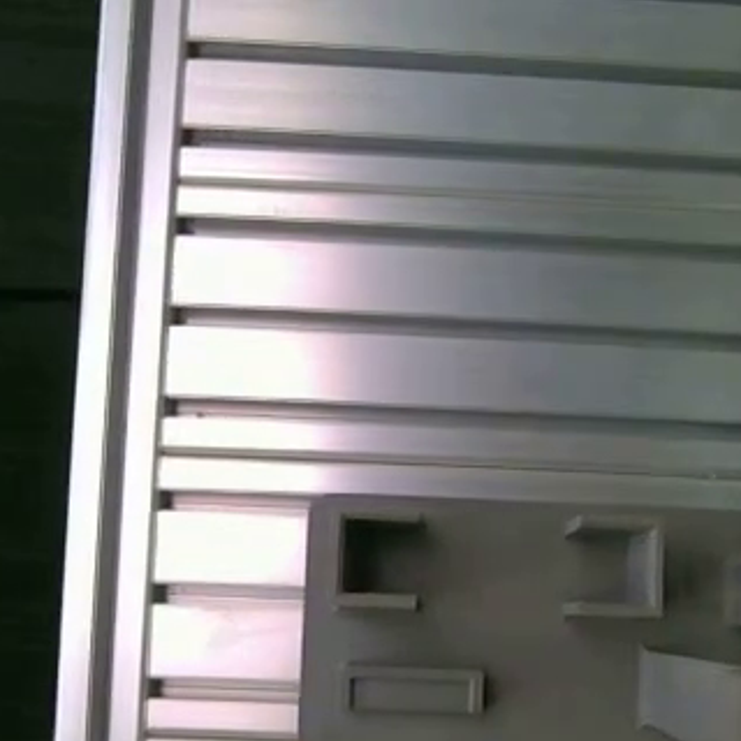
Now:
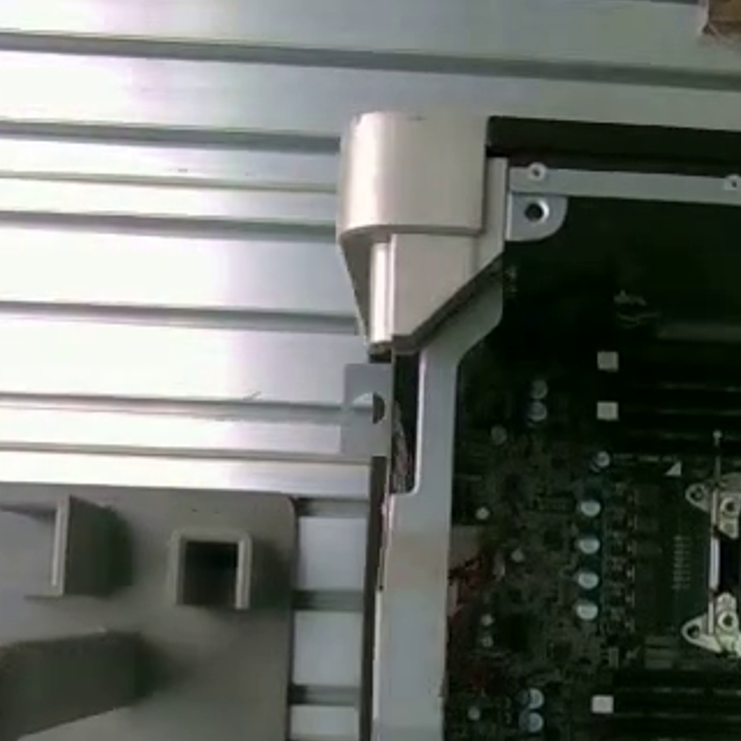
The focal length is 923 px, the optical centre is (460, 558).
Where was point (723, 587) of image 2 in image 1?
out of view
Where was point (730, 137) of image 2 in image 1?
out of view
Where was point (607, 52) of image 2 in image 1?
out of view
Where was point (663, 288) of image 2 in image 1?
out of view
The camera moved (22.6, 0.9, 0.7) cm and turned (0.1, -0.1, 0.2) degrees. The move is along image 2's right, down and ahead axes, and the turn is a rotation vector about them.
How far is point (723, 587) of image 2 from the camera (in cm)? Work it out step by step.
Same point in image 1: out of view, so can't triangulate
Estimated depth ≈ 37.2 cm
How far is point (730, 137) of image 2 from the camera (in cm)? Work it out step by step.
Same point in image 1: out of view, so can't triangulate
Estimated depth ≈ 22.9 cm
